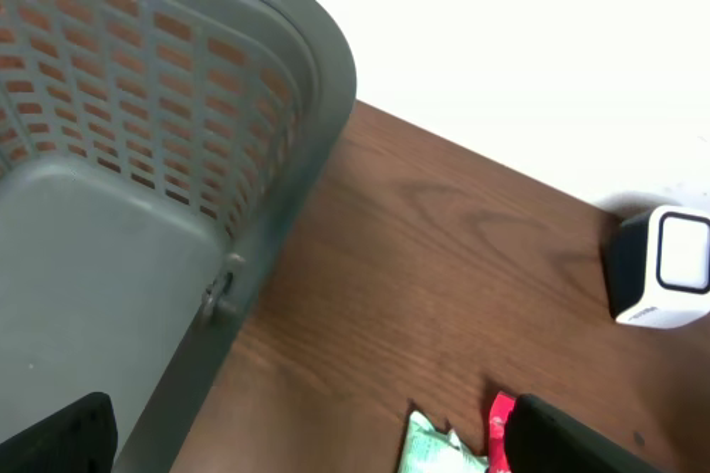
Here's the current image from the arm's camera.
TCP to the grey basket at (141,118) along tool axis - 0.304 m.
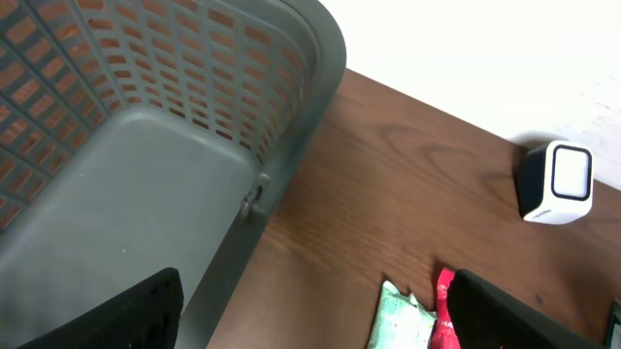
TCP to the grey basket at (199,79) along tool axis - 0.301 m.
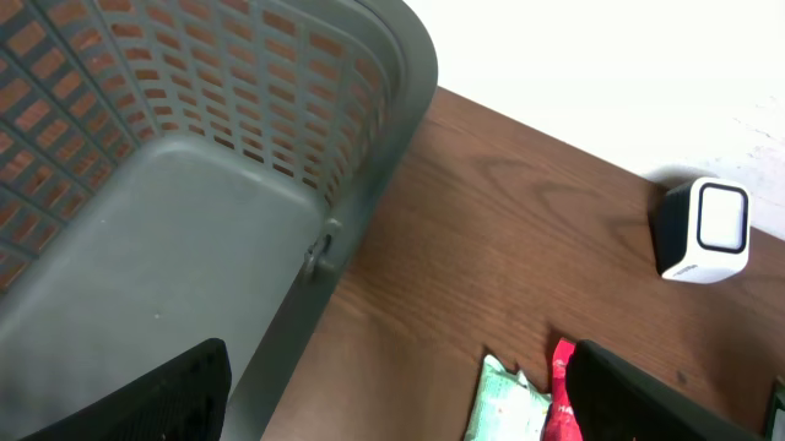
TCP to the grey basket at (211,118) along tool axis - 0.349 m.
